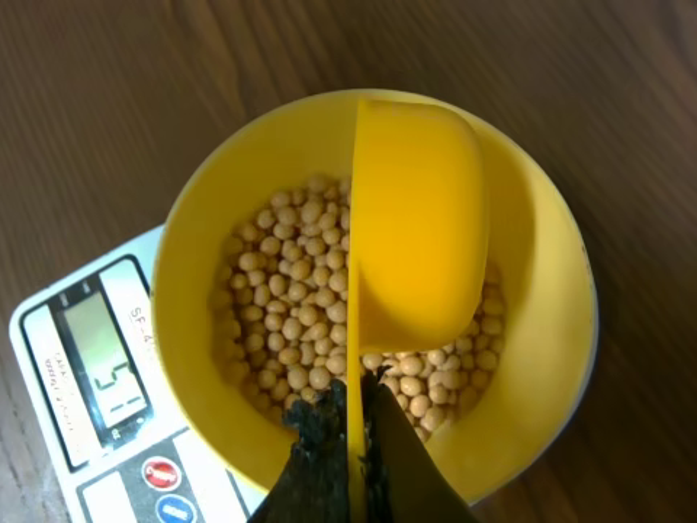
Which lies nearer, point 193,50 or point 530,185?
point 530,185

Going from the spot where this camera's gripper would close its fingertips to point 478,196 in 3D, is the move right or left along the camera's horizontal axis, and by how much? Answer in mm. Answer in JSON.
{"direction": "right", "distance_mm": 29}

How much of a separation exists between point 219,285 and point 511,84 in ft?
0.610

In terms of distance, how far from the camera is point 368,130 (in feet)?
0.327

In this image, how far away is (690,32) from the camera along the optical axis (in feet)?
0.846

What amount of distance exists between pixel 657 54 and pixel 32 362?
13.25 inches

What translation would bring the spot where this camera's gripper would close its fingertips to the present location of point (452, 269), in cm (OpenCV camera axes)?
(2.3, -3.3, 0.2)

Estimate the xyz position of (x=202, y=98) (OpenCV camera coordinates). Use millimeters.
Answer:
(-75, -84, 240)

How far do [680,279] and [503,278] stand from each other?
11.3cm

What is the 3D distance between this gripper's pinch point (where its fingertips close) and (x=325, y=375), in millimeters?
58

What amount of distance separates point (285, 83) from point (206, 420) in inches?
7.12

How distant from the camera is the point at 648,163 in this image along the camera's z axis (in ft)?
0.768

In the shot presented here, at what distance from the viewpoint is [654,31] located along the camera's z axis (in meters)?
0.258

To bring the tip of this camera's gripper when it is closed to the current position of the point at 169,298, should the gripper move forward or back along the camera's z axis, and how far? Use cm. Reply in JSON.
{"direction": "forward", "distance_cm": 3.6}

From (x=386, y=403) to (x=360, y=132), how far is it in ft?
0.179

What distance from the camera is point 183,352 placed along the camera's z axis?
0.131m

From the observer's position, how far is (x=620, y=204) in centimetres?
22.7

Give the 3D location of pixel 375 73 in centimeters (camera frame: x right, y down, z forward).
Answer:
(1.4, -9.9, 24.6)

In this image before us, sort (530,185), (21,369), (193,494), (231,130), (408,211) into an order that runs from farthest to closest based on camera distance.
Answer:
1. (231,130)
2. (21,369)
3. (193,494)
4. (530,185)
5. (408,211)

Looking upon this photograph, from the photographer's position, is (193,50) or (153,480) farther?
(193,50)

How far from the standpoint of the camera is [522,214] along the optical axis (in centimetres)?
14.6

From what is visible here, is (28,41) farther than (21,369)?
Yes

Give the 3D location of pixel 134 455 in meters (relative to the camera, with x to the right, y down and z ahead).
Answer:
(-0.080, 0.072, 0.174)

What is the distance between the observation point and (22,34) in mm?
250

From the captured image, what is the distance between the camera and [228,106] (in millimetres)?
239

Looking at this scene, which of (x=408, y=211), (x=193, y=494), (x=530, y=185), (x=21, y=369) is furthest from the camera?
(x=21, y=369)
